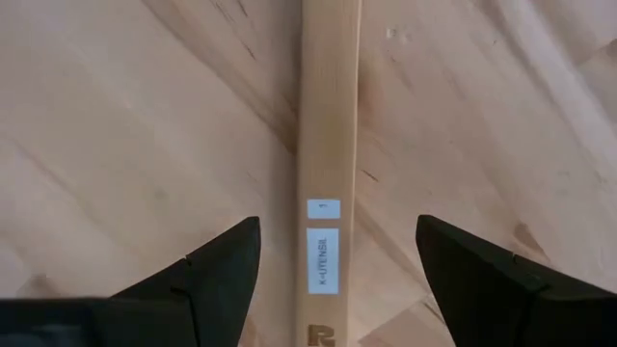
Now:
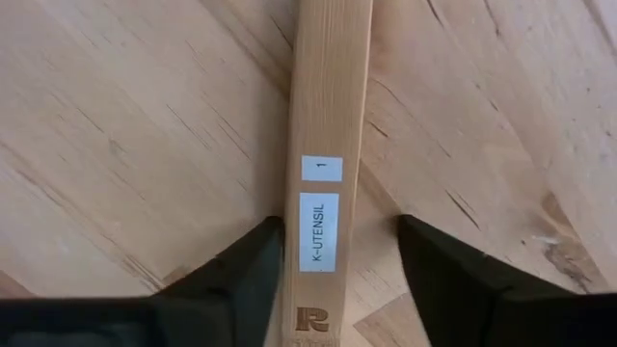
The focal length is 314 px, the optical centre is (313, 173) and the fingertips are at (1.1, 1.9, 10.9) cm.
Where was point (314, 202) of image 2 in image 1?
[319, 236]
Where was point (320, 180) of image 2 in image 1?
[323, 218]
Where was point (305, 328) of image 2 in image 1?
[315, 343]
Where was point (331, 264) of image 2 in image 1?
[334, 287]
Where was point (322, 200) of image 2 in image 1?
[325, 234]
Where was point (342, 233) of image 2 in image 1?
[343, 260]
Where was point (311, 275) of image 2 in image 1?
[318, 296]
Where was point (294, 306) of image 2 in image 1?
[306, 324]
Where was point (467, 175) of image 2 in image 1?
[445, 209]
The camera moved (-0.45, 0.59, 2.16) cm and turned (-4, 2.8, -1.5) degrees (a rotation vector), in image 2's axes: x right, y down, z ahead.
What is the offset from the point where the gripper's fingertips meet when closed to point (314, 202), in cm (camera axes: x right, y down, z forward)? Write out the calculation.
Match in image 1: (319, 236)
Lens distortion: small
With the camera's turn undone = (319, 236) rotated by (4, -2.8, 1.5) degrees = (302, 213)
Parallax in x = 302 − 314 = -12 px
Pixels from centre = 302 − 313 = -11 px
Depth = (focal length × move right − pixels from centre × move ahead) / parallax = (314 × (-0.45) − (-11) × 2.16) / (-12) = (-141.3 − (-23.76)) / (-12) = -117.54 / (-12) = 9.8 cm
Right of the camera = (x − centre x) × depth / focal length = (314 − 313) × 9.8 / 314 = 0.0 cm
Down from the camera = (y − centre y) × depth / focal length = (202 − 173) × 9.8 / 314 = 0.9 cm
From the fingertips = (right, down, depth) − fingertips = (0.0, 0.9, 9.8) − (1.1, 1.9, 10.9) = (-1.1, -1.0, -1.1) cm
If I closed now, would that point be between the fingertips? maybe
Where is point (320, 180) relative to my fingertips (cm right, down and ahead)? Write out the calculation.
Match in image 1: (323, 218)
Lens distortion: small
With the camera's turn undone = (323, 218) rotated by (4, -2.8, 1.5) degrees = (307, 196)
Parallax in y = 196 − 180 = 16 px
Pixels from centre = 196 − 173 = 23 px
Depth = (focal length × move down − pixels from centre × move ahead) / parallax = (314 × 0.59 − 23 × 2.16) / 16 = (185.26 − 49.68) / 16 = 135.58 / 16 = 8.5 cm
Right of the camera = (x − centre x) × depth / focal length = (320 − 313) × 8.5 / 314 = 0.2 cm
Down from the camera = (y − centre y) × depth / focal length = (180 − 173) × 8.5 / 314 = 0.2 cm
From the fingertips = (right, down, depth) − fingertips = (0.2, 0.2, 8.5) − (1.1, 1.9, 10.9) = (-0.9, -1.7, -2.4) cm
If I closed now, would that point be between the fingertips? no
